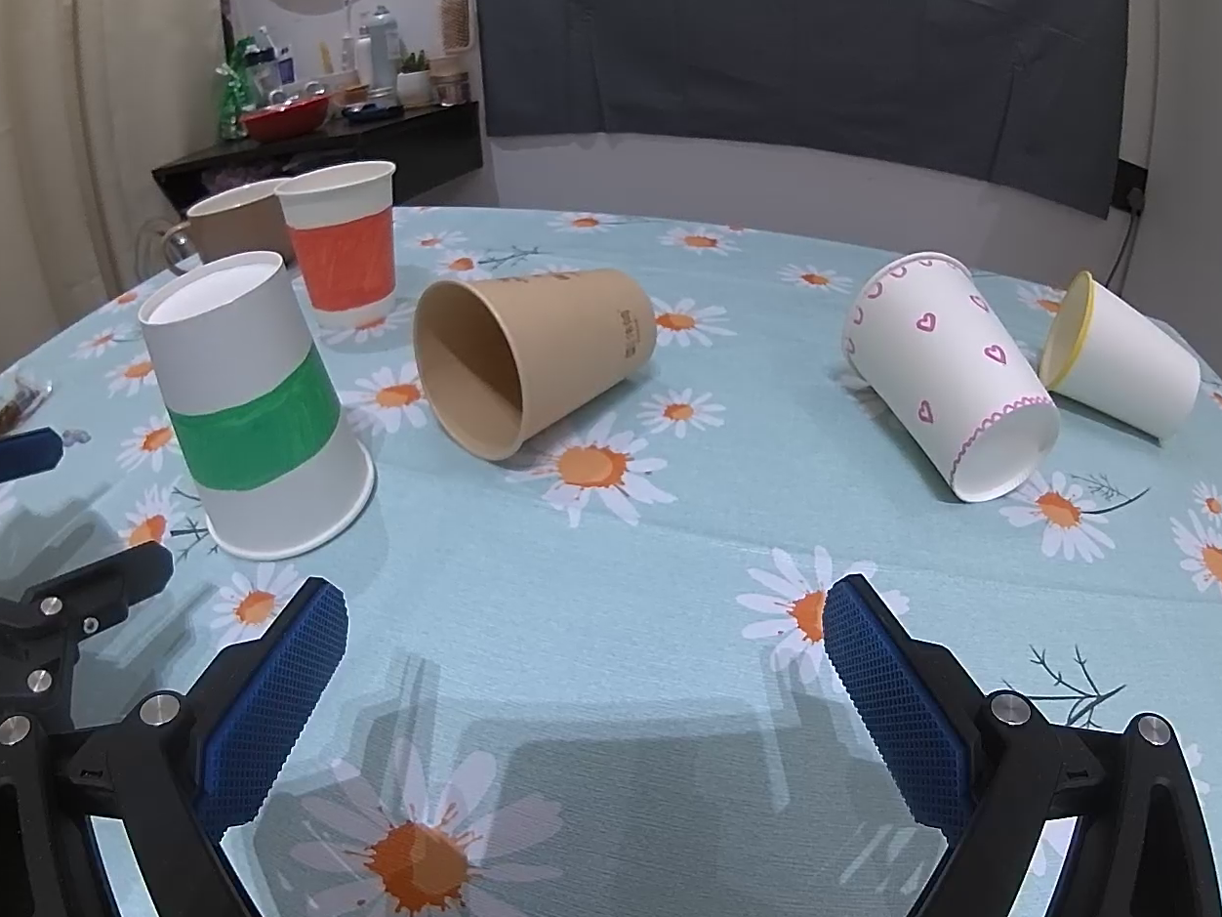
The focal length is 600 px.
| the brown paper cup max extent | 10.1 centimetres |
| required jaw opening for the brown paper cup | 6.0 centimetres |
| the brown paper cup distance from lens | 20.8 centimetres |
